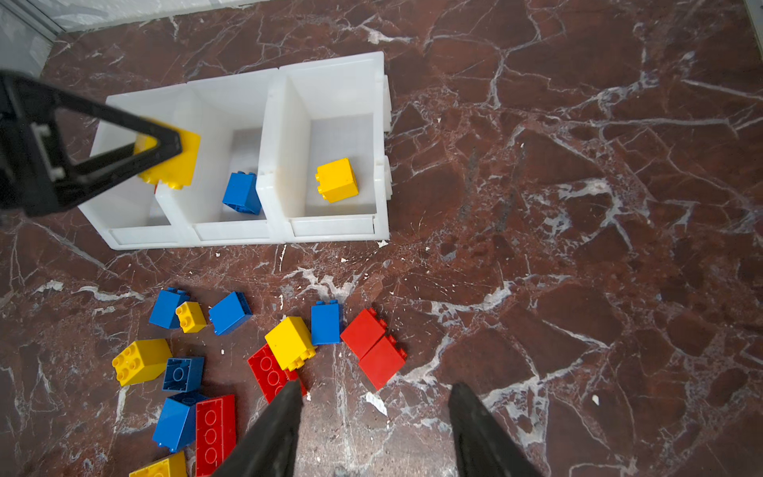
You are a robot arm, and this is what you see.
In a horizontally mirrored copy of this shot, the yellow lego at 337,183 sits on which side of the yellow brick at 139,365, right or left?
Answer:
Left.
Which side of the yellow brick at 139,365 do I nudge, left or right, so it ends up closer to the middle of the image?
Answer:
Left.
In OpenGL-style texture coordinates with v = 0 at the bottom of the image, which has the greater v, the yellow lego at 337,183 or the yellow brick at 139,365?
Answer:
The yellow lego.
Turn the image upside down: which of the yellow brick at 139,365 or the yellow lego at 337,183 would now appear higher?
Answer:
The yellow brick.
